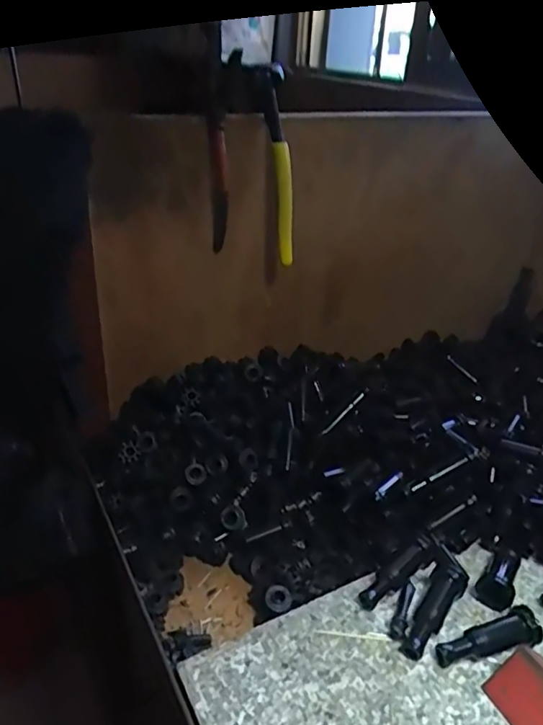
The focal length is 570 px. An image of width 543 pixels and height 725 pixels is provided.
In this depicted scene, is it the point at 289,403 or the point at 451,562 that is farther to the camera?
the point at 289,403

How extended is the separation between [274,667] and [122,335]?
304 mm

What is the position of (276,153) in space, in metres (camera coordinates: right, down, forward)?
(0.005, -0.179, 0.490)

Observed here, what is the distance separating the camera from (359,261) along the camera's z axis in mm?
628

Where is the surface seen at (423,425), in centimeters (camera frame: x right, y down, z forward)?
(13.5, 5.6, 51.1)

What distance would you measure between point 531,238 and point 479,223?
9.8 cm

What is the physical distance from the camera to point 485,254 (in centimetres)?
73.6

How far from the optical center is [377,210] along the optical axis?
0.616 m

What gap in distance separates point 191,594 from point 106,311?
24.5 cm

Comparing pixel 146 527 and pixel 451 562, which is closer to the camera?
pixel 451 562

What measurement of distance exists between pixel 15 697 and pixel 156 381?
0.939 m

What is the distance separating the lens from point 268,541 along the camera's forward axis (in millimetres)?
443

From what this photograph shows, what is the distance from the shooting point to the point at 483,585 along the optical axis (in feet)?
1.308

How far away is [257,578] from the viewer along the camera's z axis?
0.430m

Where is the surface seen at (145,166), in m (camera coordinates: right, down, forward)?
(-0.095, -0.148, 0.433)

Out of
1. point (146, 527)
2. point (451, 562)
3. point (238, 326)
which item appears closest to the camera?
point (451, 562)

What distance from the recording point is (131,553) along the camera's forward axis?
1.422 feet

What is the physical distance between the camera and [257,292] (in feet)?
1.870

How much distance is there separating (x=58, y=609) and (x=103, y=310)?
87.6 centimetres

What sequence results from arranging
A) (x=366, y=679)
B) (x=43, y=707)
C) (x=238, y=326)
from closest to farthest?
(x=366, y=679) → (x=238, y=326) → (x=43, y=707)

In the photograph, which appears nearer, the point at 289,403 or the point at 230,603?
the point at 230,603

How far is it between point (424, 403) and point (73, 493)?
1.078 ft

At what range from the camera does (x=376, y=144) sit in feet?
1.899
